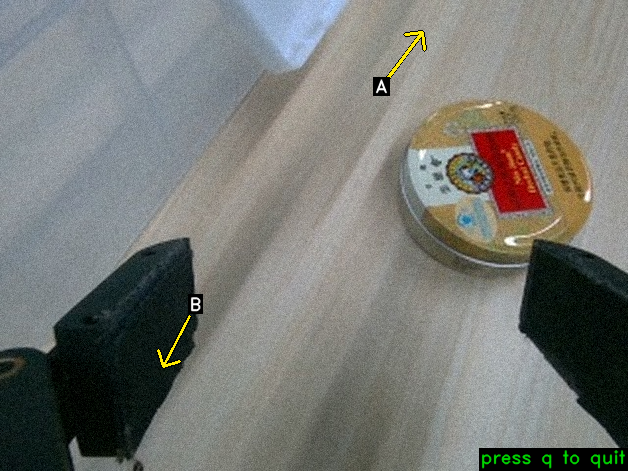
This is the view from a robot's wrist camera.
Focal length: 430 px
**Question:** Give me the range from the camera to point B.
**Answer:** 7.8 cm

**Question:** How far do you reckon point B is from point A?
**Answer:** 21.4 cm

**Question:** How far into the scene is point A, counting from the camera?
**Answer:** 22.3 cm

